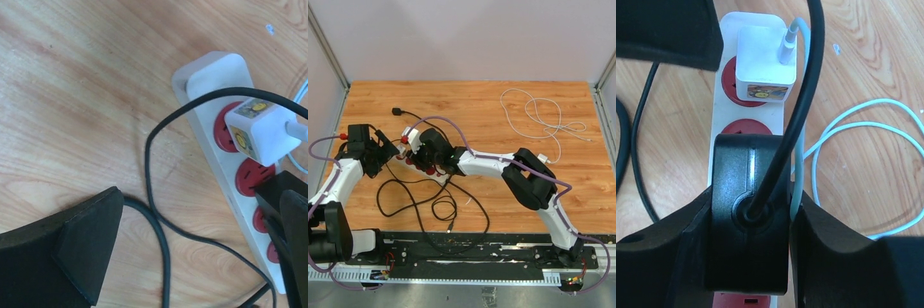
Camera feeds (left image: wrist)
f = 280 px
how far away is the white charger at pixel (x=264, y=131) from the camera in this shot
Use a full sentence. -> Looking through the camera, the white charger at pixel (x=264, y=131) is about 15.2 centimeters away.
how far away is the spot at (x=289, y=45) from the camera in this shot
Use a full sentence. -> Looking through the camera, the spot at (x=289, y=45) is about 20.9 centimeters away.
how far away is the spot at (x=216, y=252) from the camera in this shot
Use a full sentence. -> Looking through the camera, the spot at (x=216, y=252) is about 26.2 centimeters away.
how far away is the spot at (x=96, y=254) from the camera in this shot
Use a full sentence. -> Looking through the camera, the spot at (x=96, y=254) is about 11.8 centimeters away.
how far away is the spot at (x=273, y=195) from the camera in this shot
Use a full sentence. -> Looking through the camera, the spot at (x=273, y=195) is about 18.5 centimeters away.
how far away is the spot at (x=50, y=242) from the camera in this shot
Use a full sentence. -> Looking through the camera, the spot at (x=50, y=242) is about 8.5 centimeters away.
